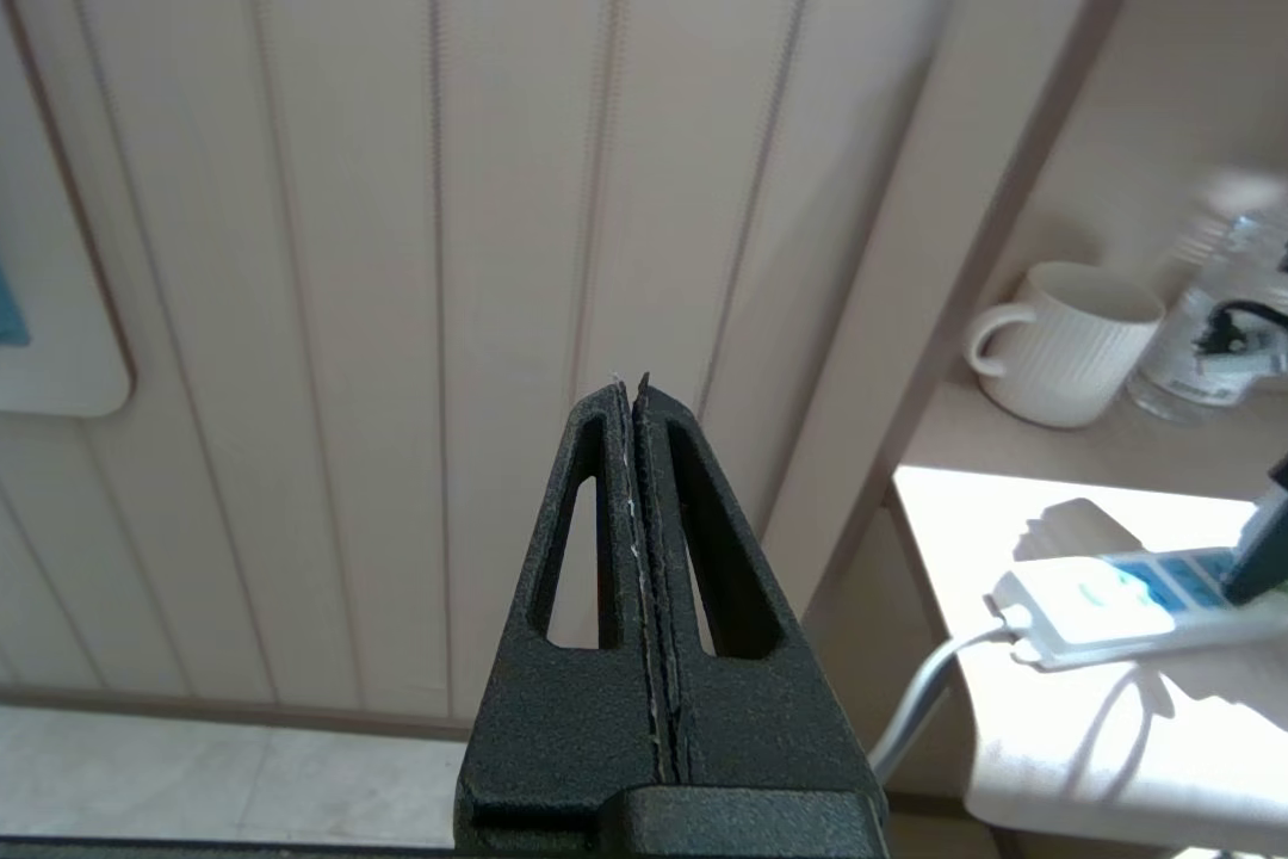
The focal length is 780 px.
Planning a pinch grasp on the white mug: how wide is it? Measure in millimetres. ~95 millimetres.
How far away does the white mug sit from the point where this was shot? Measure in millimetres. ~519 millimetres.
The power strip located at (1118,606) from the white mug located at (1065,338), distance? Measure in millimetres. ~200 millimetres.
